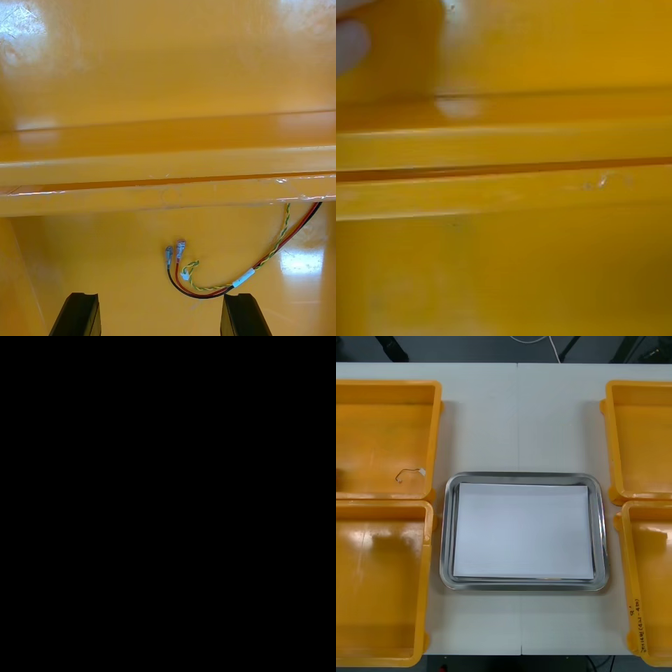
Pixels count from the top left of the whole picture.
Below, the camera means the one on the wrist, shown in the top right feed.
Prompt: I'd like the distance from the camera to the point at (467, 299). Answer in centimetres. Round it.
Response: approximately 27 cm

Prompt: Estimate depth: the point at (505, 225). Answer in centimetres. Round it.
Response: approximately 26 cm

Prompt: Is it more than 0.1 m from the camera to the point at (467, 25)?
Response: yep

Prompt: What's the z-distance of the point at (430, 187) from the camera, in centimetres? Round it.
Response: approximately 19 cm

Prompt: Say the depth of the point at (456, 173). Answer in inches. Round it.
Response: approximately 8 in

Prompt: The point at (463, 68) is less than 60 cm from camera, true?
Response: yep

